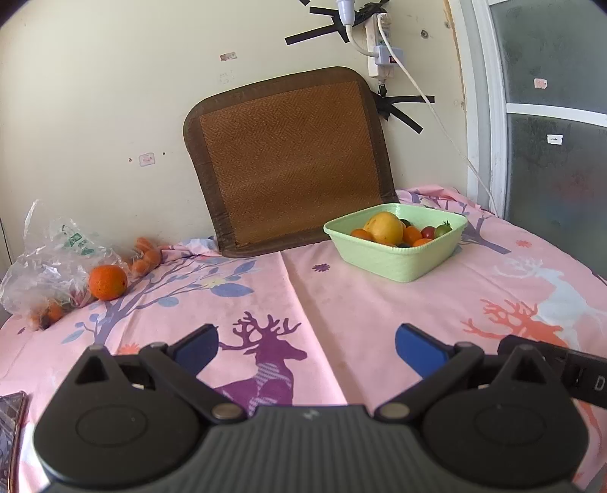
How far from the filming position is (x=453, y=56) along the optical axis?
508 mm

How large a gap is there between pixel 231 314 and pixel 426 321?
0.223 m

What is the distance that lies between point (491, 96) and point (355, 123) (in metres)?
0.349

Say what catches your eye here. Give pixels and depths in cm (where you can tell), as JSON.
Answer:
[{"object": "taped power strip", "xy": [378, 41]}, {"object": "brown woven mat", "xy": [287, 159], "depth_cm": 53.1}, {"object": "large yellow-orange fruit", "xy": [383, 227], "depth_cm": 37.6}, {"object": "loose orange", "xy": [108, 282], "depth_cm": 38.3}, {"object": "pink tablecloth", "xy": [379, 299], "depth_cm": 31.7}, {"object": "pale green basket", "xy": [402, 259], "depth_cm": 31.4}]

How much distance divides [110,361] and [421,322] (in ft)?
0.882

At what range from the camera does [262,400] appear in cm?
21.1

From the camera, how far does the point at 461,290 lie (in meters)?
0.305

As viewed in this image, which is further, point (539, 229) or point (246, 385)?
point (539, 229)

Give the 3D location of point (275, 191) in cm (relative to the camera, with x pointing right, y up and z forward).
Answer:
(-6.9, 13.9, 55.0)

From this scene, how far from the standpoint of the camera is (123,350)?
0.901 feet

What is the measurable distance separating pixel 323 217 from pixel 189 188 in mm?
284

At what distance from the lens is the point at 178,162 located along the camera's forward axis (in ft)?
1.643

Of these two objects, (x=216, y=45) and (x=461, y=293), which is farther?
(x=216, y=45)

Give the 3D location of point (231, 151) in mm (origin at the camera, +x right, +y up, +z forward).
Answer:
(-153, 213, 506)

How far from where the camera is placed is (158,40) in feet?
1.234

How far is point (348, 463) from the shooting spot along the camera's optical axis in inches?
1.67

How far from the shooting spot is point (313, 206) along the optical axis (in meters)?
0.573
